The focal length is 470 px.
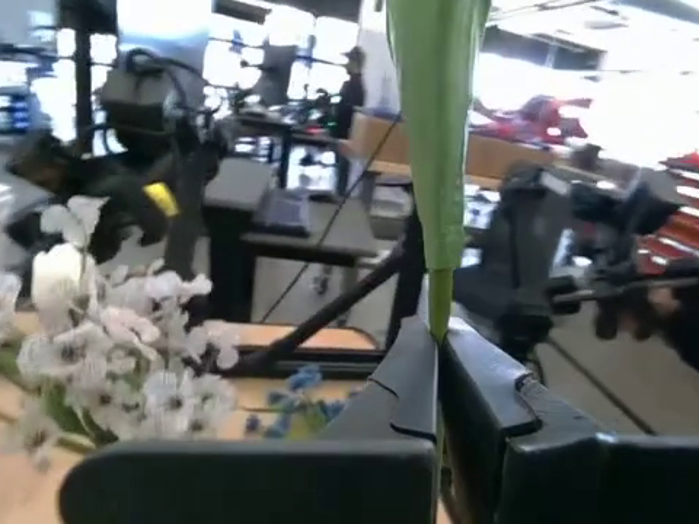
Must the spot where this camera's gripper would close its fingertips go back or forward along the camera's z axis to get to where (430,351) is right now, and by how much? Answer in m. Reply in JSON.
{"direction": "back", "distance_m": 0.024}

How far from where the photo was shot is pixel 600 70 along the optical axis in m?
4.976

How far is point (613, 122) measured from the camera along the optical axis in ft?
15.880

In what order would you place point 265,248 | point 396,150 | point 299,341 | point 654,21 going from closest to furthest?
point 299,341, point 265,248, point 396,150, point 654,21

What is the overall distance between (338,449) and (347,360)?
856 mm

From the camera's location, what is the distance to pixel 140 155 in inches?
18.39

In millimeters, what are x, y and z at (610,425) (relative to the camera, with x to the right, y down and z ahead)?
(1500, 943, 2565)

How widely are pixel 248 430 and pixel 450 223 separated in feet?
2.164

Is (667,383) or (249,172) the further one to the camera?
(667,383)

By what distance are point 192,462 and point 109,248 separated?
43.8cm

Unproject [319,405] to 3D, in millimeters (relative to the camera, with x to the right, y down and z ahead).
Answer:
(-44, 218, 720)

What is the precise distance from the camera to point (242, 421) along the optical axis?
0.698 m

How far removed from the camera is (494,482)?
63 millimetres

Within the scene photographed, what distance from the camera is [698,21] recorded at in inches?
174.19

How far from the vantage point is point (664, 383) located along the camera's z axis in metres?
3.151

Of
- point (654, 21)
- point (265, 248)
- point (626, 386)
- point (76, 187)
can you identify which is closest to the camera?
point (76, 187)

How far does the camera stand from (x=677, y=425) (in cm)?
266.7

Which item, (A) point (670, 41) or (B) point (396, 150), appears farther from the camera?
(A) point (670, 41)

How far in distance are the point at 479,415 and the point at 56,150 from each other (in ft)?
1.518

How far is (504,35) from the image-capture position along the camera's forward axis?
5064 millimetres

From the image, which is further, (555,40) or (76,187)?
(555,40)

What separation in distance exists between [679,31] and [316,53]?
371.4 centimetres

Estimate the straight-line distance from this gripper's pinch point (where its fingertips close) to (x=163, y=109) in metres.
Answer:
0.431

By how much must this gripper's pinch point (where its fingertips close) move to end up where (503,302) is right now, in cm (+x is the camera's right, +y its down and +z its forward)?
(29.7, 6.2, 83.8)

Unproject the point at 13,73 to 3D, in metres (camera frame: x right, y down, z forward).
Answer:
(-3.114, -1.756, 4.656)

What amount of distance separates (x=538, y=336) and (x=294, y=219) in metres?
0.813

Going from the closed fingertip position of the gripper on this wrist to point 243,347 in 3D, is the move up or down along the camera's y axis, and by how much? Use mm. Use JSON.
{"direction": "down", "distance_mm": 132}
